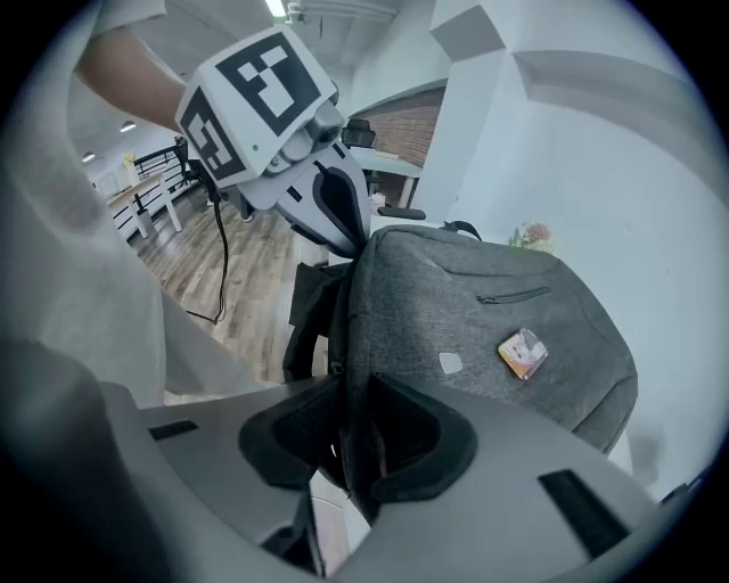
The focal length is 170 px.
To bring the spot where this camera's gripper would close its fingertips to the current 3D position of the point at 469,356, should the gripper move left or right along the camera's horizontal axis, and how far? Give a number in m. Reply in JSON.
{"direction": "right", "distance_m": 0.108}

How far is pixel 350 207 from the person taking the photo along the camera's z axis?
0.163 meters

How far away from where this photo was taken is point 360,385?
0.322 feet

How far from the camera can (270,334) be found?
0.871m

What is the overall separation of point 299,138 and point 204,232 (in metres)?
2.078

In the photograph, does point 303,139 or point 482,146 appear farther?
point 482,146

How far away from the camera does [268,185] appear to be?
0.099 meters

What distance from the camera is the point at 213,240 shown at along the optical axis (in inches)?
51.00

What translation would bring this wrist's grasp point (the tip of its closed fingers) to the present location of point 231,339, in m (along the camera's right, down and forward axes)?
(-0.712, 0.223, 0.696)

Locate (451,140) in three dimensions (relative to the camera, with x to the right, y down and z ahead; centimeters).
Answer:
(44.0, -73.4, 63.3)

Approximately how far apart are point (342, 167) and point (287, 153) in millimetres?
61

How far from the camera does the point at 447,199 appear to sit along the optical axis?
0.744 meters

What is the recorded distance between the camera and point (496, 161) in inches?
21.16

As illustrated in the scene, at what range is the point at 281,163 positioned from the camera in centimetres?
9.3

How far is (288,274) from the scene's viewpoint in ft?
3.817

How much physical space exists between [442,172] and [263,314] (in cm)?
126.5

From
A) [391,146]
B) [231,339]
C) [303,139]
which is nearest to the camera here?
[303,139]

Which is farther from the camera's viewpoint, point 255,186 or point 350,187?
point 350,187

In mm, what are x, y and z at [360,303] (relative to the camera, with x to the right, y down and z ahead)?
(-1, 9, 116)

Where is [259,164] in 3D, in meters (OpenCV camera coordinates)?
(-0.051, -0.062, 0.067)

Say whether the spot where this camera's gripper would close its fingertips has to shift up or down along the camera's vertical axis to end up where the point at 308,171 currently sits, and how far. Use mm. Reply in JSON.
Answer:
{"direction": "up", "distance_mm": 146}

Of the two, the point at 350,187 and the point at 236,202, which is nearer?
the point at 236,202

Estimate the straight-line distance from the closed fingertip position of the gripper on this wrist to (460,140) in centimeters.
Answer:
99.2

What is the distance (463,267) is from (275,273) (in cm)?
121.7

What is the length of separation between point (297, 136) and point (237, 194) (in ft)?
0.190

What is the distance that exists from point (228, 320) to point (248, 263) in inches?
19.69

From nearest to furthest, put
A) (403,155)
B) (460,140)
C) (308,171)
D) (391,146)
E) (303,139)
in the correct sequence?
(303,139)
(308,171)
(460,140)
(403,155)
(391,146)
